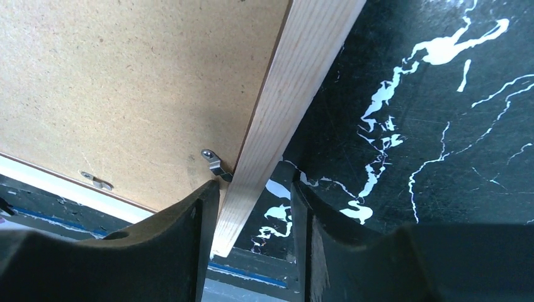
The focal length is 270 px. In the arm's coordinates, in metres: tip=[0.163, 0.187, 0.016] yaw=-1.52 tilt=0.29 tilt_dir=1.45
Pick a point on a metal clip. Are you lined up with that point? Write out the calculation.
Metal clip: at (214, 160)
Where the gripper would land: (252, 186)
Offset right in the image ≈ -0.020 m
Offset up in the image ≈ 0.015 m
Image right, in the arm's axes = (cos(yaw), sin(yaw)) = (cos(-1.52), sin(-1.52)) = (0.051, -0.999)
Image up, in the arm's axes = (-sin(yaw), cos(yaw)) = (0.999, 0.051)
Move = offset right * image right + offset up * image up = -0.020 * (0.051, -0.999) + 0.015 * (0.999, 0.051) = (0.014, 0.021) m
Target = tip + move = (0.163, 0.187) + (0.014, 0.021) = (0.177, 0.208) m
Distance to move = sqrt(0.014^2 + 0.021^2) = 0.025 m
Lined up (within 0.02 m)? 0.025 >= 0.02, so no
